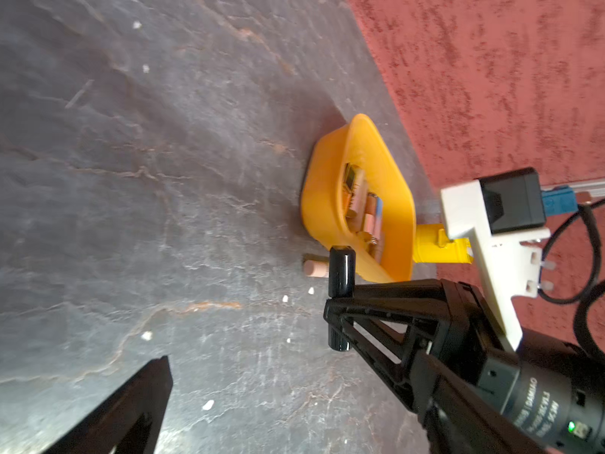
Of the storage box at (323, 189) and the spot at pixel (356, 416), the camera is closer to the storage box at (323, 189).
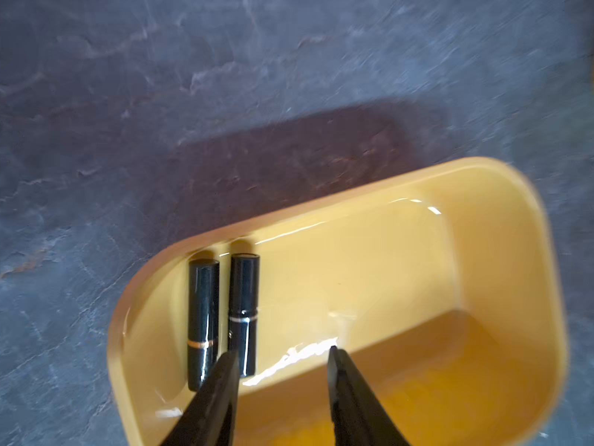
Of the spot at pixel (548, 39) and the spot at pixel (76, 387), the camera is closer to the spot at pixel (76, 387).
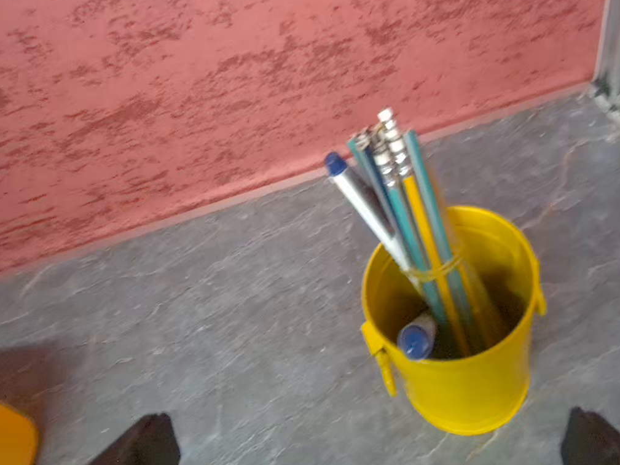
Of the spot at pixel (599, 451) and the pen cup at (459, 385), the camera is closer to the spot at pixel (599, 451).
